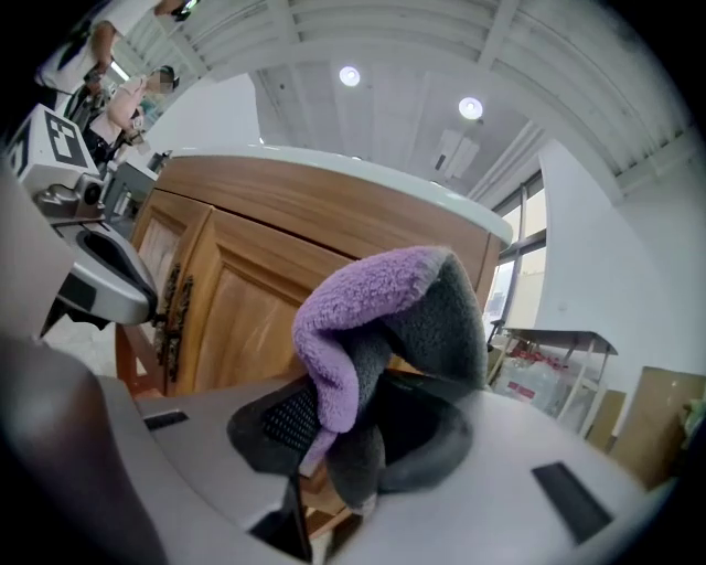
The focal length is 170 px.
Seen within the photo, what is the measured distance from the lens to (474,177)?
135.18 inches

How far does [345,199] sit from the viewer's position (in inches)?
5.06

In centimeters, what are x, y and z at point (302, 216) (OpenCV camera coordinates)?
(-4.2, -5.8, 13.0)

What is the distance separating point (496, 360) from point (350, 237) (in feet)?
6.750

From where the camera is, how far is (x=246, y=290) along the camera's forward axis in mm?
134

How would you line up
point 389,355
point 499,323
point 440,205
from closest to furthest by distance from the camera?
point 389,355
point 440,205
point 499,323

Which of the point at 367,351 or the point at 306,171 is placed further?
the point at 306,171

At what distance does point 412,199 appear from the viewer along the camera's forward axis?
0.405 feet

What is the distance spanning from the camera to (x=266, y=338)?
12.8cm

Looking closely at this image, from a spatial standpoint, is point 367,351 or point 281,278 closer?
point 367,351

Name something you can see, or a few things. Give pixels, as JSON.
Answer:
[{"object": "cloth", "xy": [387, 319]}]

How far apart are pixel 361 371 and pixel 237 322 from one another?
0.122 metres

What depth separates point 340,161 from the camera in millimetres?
136

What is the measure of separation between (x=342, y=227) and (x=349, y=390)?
110 mm

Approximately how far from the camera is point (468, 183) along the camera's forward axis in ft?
12.310

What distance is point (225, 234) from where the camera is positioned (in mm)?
136

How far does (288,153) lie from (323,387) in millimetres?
210

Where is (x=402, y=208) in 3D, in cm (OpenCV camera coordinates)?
(4.0, -6.2, 12.3)
